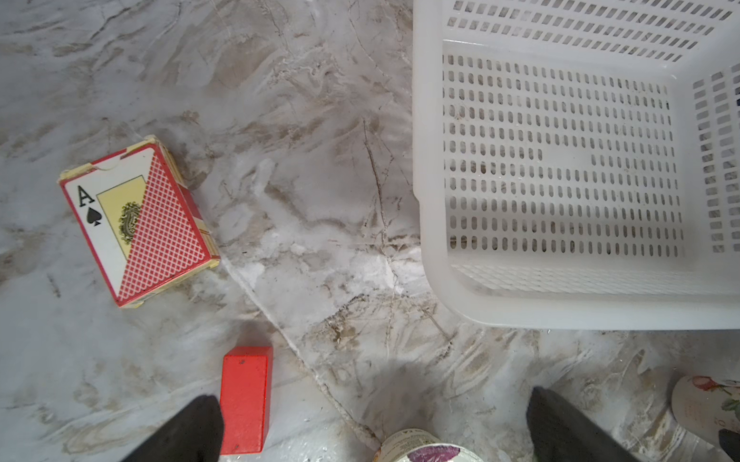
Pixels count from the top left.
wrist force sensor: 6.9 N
Query: How far away does the red-and-white cardboard card box at pixel (137, 222) sit from the point where this was shot? Measure in meters.
Result: about 0.219 m
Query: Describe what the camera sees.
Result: A marbled surface holds a white perforated plastic basket, a box of playing cards, a red block and two partly visible rounded objects, with dark gripper fingers at the bottom edge.
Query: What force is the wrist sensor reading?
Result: 6.9 N
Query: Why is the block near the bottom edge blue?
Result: It's red, not blue.
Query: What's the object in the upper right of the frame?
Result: It's a white plastic basket with slotted holes.
Query: I need to know which of the spot at pixel (212, 8) and the spot at pixel (46, 390) is farther from the camera.
Result: the spot at pixel (212, 8)
